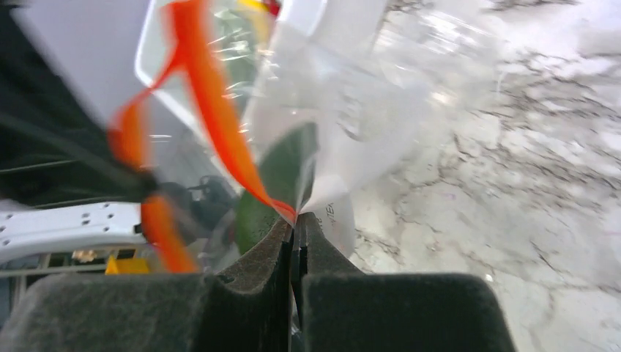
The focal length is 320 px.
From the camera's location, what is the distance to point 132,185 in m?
0.143

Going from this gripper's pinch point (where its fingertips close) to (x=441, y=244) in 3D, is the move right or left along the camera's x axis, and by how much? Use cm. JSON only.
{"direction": "right", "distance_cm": 12.9}

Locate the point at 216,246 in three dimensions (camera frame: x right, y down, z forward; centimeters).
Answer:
(-16.4, 11.5, 53.9)

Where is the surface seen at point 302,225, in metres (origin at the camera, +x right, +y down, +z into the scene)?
(-0.004, 0.018, 0.121)

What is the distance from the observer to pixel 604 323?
218 mm

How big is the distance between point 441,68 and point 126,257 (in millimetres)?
853

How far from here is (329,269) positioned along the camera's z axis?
3.18 inches

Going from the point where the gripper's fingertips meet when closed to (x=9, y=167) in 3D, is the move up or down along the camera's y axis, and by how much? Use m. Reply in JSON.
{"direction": "up", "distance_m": 0.024}

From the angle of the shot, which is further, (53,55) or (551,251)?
(53,55)

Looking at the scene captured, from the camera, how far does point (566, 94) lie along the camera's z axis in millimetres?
247

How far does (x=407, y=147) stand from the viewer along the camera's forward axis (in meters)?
0.338

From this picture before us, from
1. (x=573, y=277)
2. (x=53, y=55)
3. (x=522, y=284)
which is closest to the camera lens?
(x=573, y=277)

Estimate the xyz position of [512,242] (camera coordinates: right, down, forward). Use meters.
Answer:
(0.166, 0.053, 0.261)

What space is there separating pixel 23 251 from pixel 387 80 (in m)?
0.503

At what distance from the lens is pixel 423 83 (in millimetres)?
332

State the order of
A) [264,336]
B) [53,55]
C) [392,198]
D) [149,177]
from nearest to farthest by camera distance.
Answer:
[264,336], [149,177], [392,198], [53,55]

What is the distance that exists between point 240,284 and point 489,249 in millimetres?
267

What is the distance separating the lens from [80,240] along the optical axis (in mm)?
416

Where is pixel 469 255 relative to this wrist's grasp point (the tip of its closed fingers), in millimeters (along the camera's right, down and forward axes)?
(147, 51, 134)

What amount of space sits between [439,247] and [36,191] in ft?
0.999

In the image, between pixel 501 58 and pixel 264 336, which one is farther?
pixel 501 58

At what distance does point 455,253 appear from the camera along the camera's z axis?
29.2cm

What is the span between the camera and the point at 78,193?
0.521ft

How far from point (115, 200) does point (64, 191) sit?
31 millimetres

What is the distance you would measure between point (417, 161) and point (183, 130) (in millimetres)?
593

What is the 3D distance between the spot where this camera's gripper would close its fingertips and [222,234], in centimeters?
41.6

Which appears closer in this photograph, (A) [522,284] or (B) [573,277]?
(B) [573,277]
